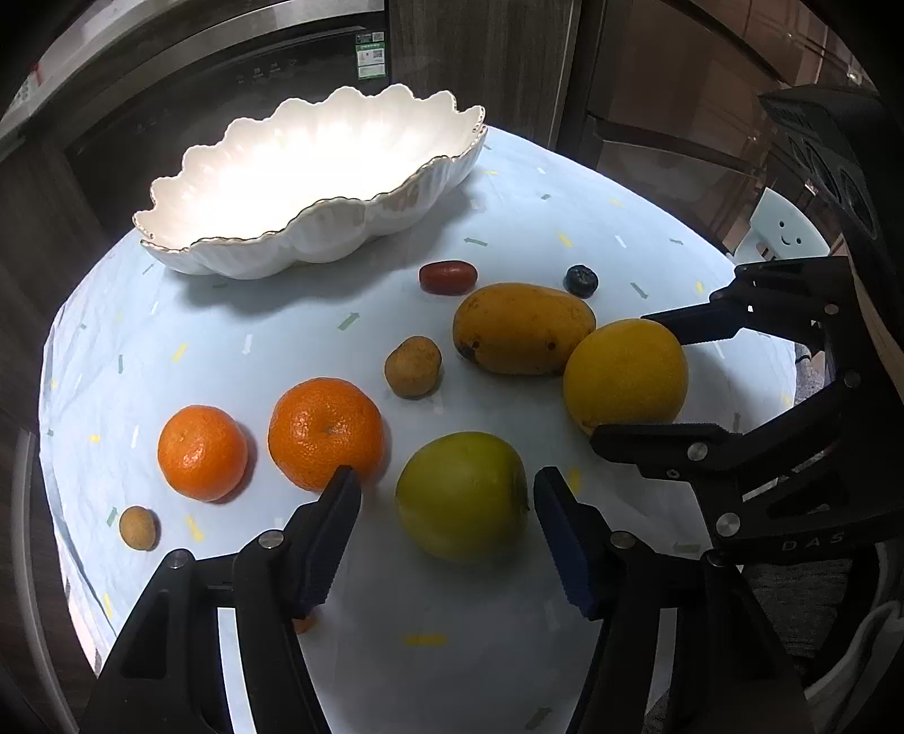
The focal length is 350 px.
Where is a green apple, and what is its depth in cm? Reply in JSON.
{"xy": [462, 497], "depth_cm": 10.1}
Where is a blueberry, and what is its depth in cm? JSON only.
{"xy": [580, 280], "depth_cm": 19.3}
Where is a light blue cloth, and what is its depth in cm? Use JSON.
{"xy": [508, 621], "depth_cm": 11.4}
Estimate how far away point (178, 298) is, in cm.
19.8
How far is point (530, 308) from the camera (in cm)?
15.0
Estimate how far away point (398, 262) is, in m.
0.21
